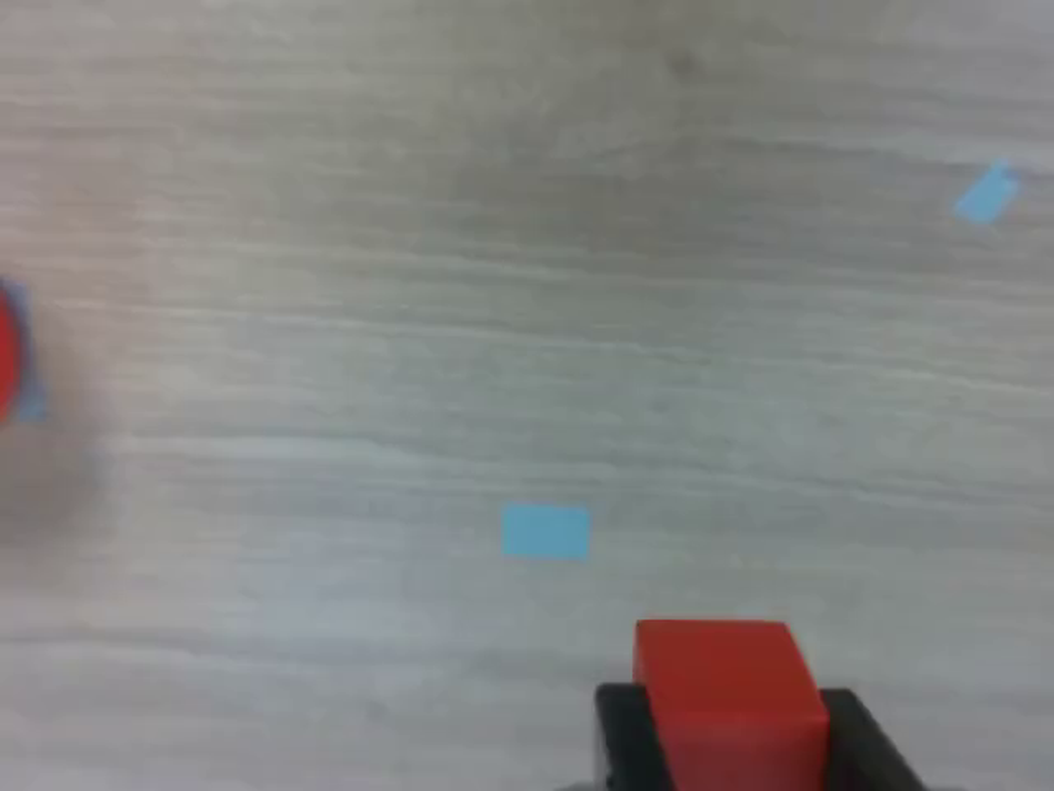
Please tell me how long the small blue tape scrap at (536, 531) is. 2.8 cm
